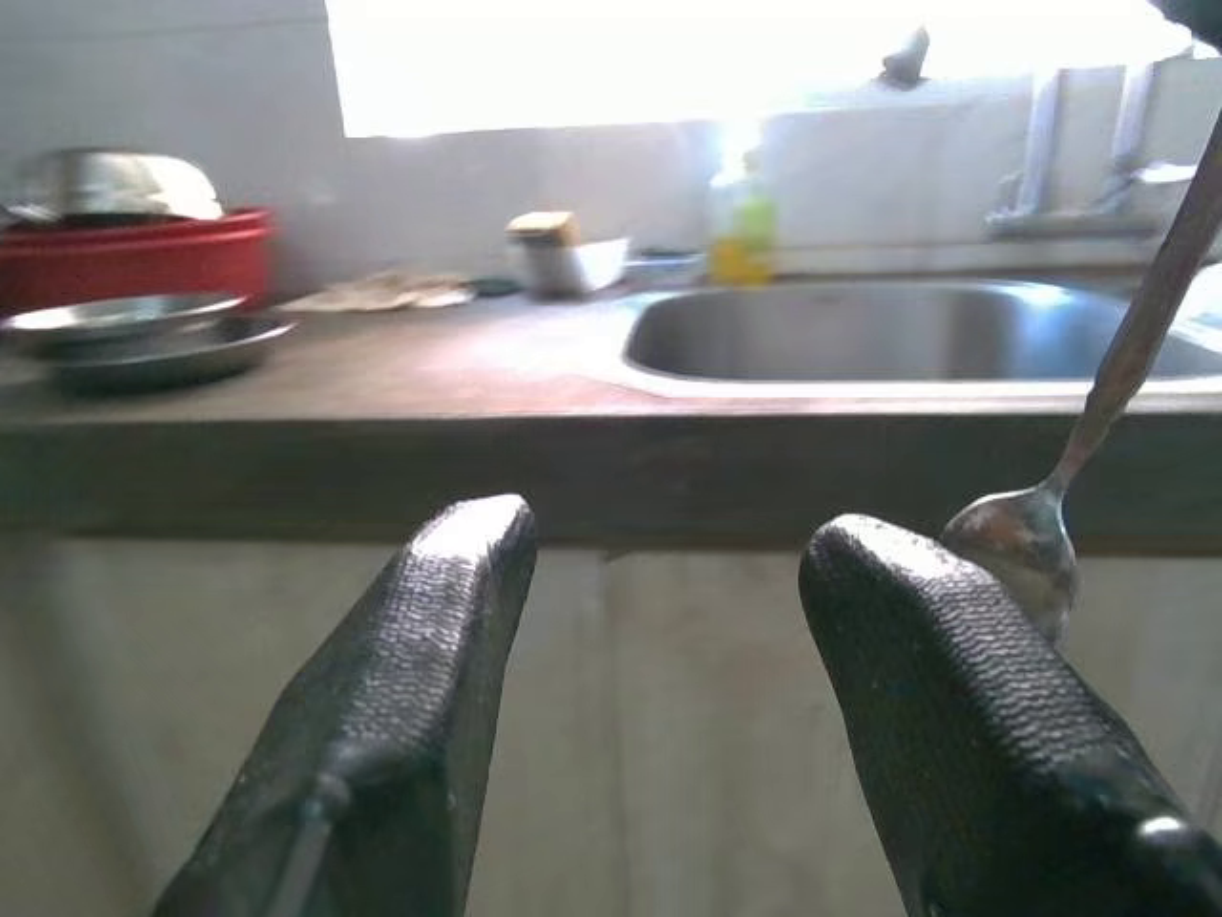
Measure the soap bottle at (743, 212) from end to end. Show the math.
Actual span ≈ 14.5 cm
Opposite edges: (741, 285), (745, 152)
Span in the image = √((745 − 741)² + (285 − 152)²) = 133 px
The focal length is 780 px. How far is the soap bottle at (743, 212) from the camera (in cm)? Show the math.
Depth = focal length × actual span ÷ span in the image = 780 × 14.5 ÷ 133 = 85.0 cm
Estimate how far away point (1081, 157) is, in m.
0.862
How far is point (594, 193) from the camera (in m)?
0.943
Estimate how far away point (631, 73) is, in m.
0.986
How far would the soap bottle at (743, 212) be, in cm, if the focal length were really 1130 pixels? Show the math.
Depth = focal length × actual span ÷ span in the image = 1130 × 14.5 ÷ 133 = 123.2 cm
